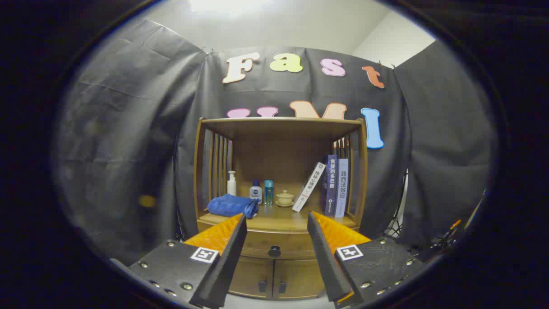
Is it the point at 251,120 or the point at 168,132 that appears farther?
the point at 168,132

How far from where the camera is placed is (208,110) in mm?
830

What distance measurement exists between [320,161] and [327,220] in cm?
65.8

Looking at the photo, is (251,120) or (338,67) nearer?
(251,120)

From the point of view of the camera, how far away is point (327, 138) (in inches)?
26.33

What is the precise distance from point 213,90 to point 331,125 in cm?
82.4

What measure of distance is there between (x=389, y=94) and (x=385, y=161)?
66.0 cm

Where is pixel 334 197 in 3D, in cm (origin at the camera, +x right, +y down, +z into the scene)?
(22.0, 18.0, 49.5)

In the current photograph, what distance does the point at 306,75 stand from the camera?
856 millimetres

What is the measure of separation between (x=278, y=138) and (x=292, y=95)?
0.362 metres

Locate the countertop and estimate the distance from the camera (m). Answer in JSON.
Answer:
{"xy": [279, 219], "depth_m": 0.477}

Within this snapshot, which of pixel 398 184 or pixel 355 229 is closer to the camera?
pixel 355 229

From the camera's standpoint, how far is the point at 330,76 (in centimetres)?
85.1

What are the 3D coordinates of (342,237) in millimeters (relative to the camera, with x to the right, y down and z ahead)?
(50, 70, 84)

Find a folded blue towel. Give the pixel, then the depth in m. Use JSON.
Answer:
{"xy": [232, 205], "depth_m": 0.479}

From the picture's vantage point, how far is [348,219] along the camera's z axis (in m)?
0.421

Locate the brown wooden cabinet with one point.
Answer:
(202, 170)

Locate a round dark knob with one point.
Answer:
[274,251]

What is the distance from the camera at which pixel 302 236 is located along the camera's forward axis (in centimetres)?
36.5

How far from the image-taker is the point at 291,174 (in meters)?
0.749

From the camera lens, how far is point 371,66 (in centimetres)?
86.0
